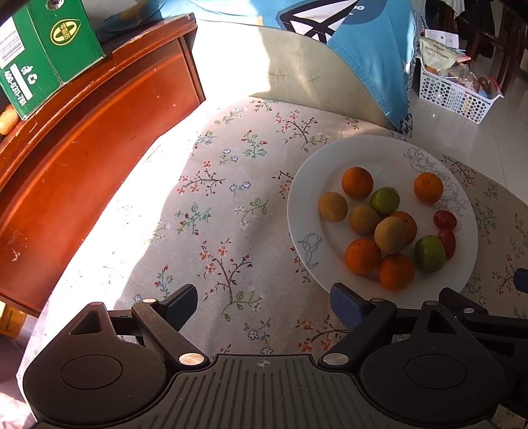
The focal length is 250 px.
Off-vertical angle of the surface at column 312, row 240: 77°
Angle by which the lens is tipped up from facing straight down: 33°
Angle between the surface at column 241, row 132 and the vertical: 90°
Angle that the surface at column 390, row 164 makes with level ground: 14°
